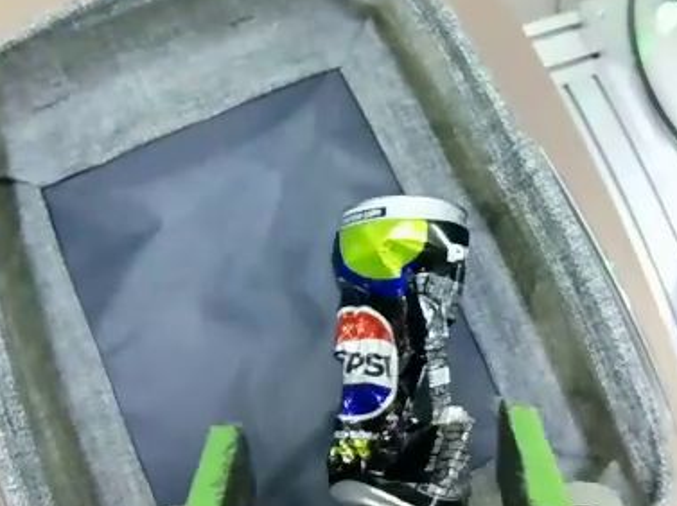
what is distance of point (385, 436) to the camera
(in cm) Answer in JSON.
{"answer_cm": 23.3}
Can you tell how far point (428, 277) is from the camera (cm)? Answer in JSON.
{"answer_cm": 24.5}
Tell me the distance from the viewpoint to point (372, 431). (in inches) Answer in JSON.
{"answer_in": 9.2}
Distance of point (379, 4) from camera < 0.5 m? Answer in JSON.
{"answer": true}
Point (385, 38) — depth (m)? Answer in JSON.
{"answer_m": 0.304}
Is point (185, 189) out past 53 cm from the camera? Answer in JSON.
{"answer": false}
